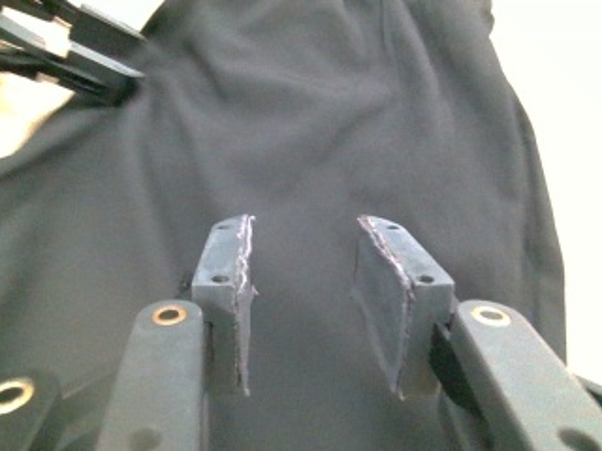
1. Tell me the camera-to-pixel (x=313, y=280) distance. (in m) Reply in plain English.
The depth is 0.163 m.
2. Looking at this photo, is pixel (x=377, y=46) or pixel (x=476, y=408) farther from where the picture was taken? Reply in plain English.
It would be pixel (x=377, y=46).
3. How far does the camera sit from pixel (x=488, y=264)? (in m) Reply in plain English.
The camera is 0.168 m from pixel (x=488, y=264).
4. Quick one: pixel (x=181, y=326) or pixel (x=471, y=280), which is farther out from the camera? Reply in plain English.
Pixel (x=471, y=280).
